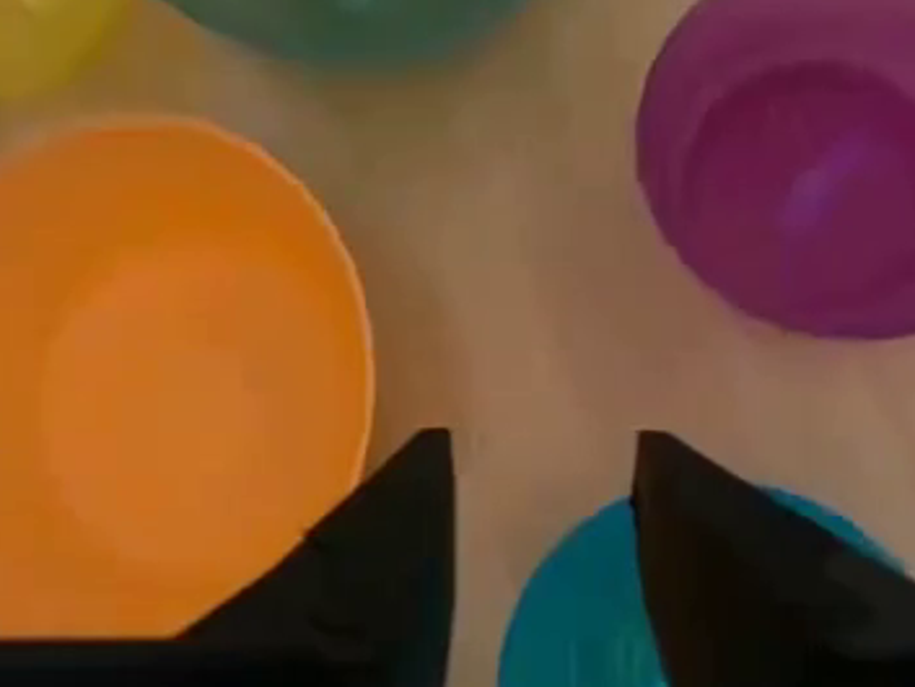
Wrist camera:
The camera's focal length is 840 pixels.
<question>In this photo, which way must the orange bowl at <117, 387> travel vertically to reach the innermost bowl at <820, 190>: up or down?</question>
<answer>up</answer>
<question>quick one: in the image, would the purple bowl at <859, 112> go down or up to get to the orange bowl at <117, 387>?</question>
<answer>down</answer>
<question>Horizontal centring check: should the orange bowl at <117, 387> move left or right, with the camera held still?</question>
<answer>right</answer>
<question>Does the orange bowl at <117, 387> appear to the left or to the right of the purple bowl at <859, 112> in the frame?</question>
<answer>left</answer>
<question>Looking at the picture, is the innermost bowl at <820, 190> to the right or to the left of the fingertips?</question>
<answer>right</answer>
